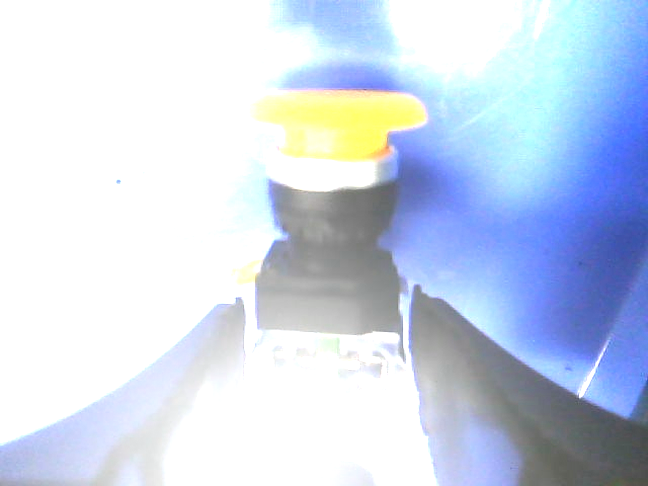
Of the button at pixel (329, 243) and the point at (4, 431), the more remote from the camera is the point at (4, 431).
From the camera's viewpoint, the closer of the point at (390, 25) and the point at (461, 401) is the point at (461, 401).
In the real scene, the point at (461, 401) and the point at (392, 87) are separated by 7.6 cm, point to point.
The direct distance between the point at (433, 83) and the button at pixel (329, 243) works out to 5.1 cm.
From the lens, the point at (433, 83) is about 12.7 cm away.
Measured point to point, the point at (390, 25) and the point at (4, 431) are 19.8 cm apart.
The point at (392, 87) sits 12.7 cm from the camera.
